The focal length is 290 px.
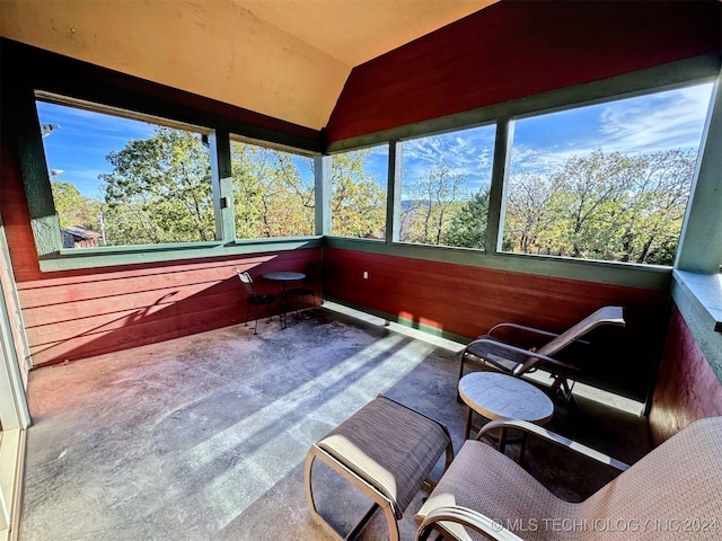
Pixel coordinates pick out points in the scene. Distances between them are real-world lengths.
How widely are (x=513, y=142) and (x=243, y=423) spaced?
3.53 metres

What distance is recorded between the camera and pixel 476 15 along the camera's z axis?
2906mm

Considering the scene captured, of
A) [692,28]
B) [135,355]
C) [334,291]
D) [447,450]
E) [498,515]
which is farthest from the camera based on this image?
[334,291]

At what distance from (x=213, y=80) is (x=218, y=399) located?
351cm

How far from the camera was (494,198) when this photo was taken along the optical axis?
3.02 metres

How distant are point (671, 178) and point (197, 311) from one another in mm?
6359

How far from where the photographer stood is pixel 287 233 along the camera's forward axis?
578cm

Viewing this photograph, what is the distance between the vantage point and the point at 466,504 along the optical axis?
1.05 m

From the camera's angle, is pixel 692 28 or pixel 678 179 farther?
pixel 678 179

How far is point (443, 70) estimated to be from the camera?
10.6 feet

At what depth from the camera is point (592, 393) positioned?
2590 mm

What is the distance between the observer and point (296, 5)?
2.89 meters

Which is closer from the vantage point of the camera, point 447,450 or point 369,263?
point 447,450

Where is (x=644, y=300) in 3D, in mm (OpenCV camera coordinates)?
(2280, 240, 2305)

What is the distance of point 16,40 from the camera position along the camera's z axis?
7.88 ft

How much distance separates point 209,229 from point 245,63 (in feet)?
7.94

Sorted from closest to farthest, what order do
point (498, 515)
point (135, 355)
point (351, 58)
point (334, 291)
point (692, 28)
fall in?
1. point (498, 515)
2. point (692, 28)
3. point (135, 355)
4. point (351, 58)
5. point (334, 291)

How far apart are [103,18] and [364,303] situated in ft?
13.6

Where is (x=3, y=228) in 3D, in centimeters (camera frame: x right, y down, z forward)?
(-312, -37, 250)

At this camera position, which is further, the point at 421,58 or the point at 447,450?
the point at 421,58

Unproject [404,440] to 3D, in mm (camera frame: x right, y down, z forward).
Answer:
(212, 827, 1396)

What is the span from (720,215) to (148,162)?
5911 mm

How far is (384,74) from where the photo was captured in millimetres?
3754
